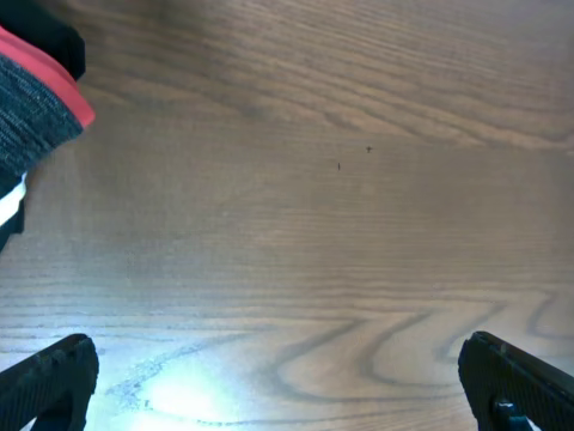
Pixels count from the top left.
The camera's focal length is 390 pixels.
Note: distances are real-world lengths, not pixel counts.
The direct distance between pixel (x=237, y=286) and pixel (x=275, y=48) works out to 20.7 cm.
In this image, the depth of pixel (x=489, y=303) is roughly 43.8 cm.
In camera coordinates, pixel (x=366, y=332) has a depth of 37.0 cm.
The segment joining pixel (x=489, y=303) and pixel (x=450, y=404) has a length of 11.8 cm.
